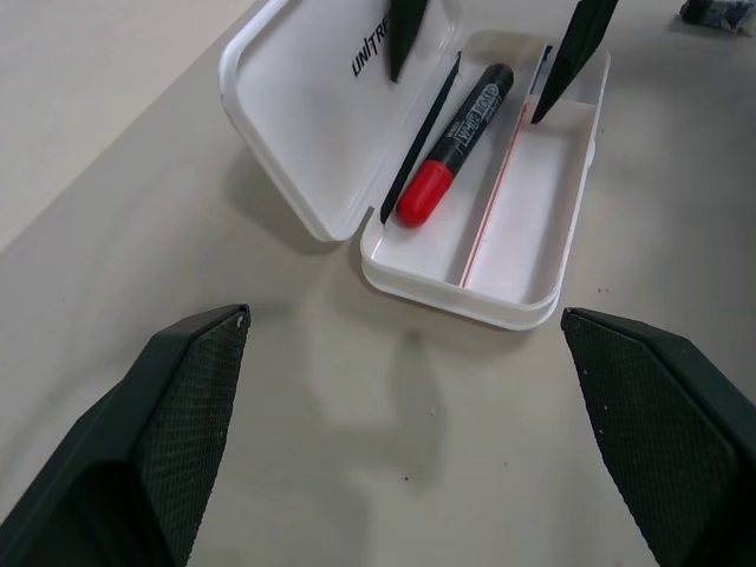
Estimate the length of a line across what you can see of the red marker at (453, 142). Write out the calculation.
Actual size ≈ 1.7 cm
Endpoints: (442, 135), (470, 154)
Apparent size = √((470 - 442)² + (154 - 135)²) = 34 px
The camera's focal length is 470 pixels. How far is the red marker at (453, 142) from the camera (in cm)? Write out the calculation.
Depth = focal length · actual size / apparent size = 470 · 1.7 / 34 = 23.5 cm
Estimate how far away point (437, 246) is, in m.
0.22
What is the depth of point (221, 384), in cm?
8.6
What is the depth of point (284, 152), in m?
0.17
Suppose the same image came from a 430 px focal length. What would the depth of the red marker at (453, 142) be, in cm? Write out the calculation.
Depth = focal length · actual size / apparent size = 430 · 1.7 / 34 = 21.5 cm
